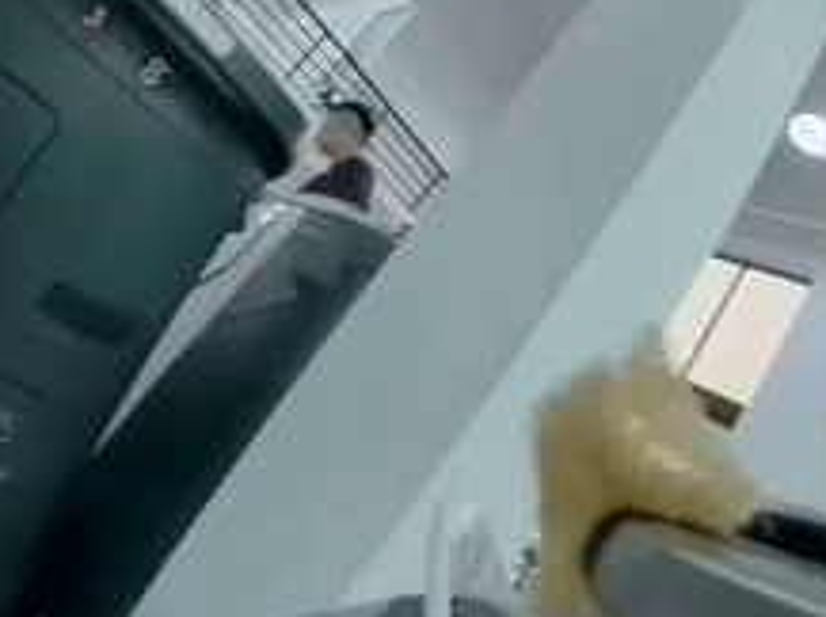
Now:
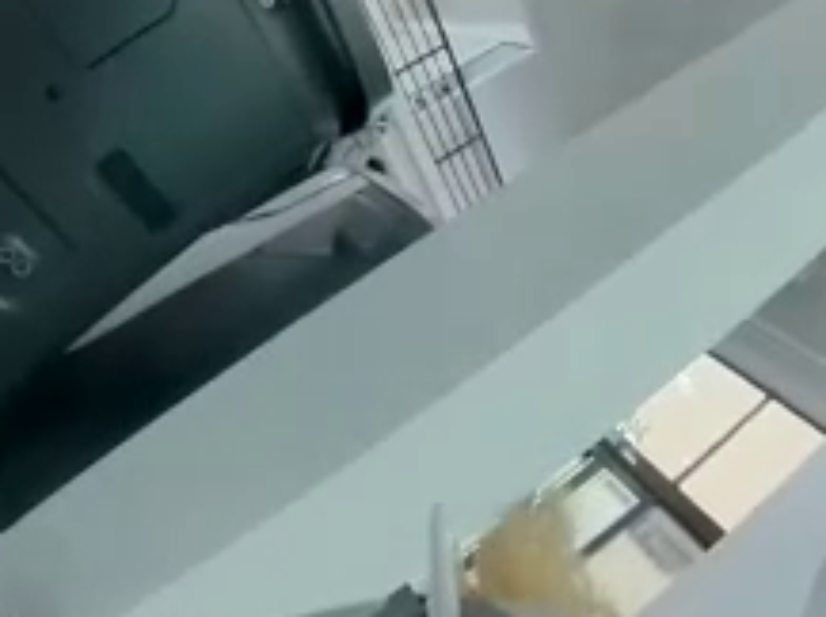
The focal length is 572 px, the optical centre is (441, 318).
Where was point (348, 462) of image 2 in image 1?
[402, 521]
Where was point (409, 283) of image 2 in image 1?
[392, 309]
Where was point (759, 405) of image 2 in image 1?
[737, 277]
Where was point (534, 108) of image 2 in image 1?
[439, 69]
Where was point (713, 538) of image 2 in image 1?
[734, 416]
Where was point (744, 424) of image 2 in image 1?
[729, 299]
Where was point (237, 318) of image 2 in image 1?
[230, 389]
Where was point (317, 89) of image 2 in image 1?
[229, 145]
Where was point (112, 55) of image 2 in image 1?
[13, 190]
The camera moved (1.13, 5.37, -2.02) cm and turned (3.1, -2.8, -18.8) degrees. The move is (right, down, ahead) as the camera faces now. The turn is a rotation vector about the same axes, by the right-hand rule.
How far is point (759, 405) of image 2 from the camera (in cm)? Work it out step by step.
In image 1: (737, 277)
Lens distortion: too large to triangulate
Depth ≈ 567.4 cm
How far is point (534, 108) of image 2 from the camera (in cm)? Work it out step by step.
In image 1: (439, 69)
Lens distortion: too large to triangulate
Depth ≈ 601.7 cm
